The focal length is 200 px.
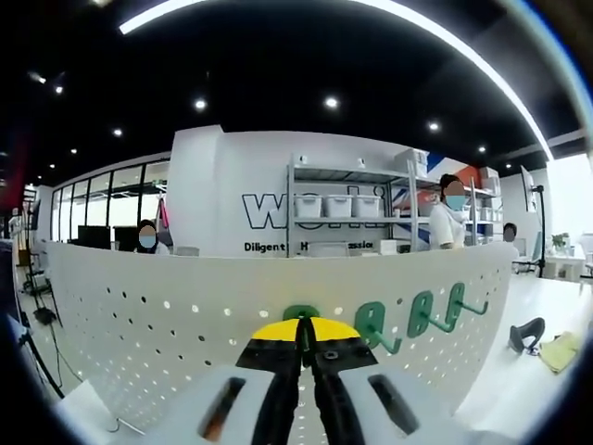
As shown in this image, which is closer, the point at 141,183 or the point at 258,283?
the point at 258,283

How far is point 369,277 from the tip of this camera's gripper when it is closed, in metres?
0.05

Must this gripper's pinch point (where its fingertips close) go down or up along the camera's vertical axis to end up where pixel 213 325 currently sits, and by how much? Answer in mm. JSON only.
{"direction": "down", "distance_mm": 21}

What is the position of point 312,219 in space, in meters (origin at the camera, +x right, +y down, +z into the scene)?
(0.118, -0.082, 2.029)

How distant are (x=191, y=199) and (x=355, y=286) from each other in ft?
8.21

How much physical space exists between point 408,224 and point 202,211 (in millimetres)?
2892

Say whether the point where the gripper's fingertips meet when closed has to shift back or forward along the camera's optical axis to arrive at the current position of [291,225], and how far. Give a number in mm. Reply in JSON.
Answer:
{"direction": "forward", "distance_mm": 1834}

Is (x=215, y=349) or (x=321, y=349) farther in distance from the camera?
(x=215, y=349)

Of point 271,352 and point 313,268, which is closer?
point 271,352

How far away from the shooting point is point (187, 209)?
7.055 ft

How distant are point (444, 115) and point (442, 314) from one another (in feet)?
11.30

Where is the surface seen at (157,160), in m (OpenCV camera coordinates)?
(-2.652, -1.218, 2.729)

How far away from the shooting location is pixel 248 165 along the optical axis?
2.51 m

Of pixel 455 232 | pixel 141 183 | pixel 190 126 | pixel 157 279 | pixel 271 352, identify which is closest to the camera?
pixel 271 352

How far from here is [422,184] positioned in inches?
94.68

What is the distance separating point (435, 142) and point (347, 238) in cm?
264.7

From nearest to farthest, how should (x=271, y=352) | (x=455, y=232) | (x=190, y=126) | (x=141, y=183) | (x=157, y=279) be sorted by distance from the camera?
(x=271, y=352)
(x=157, y=279)
(x=455, y=232)
(x=190, y=126)
(x=141, y=183)

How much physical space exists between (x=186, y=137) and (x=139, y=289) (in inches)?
111.18

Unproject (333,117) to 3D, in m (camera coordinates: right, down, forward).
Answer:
(0.476, -1.643, 2.579)

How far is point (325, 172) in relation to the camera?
2.17m

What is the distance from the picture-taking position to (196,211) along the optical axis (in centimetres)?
216.9

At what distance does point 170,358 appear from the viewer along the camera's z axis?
11.3 centimetres

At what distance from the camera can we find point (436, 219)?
3.813 feet

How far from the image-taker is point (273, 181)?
2541 mm

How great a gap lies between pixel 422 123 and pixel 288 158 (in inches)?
91.47

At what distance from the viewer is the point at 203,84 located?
1847 mm

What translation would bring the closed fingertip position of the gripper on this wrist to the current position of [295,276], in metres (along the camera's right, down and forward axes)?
(-0.001, -0.018, 0.000)
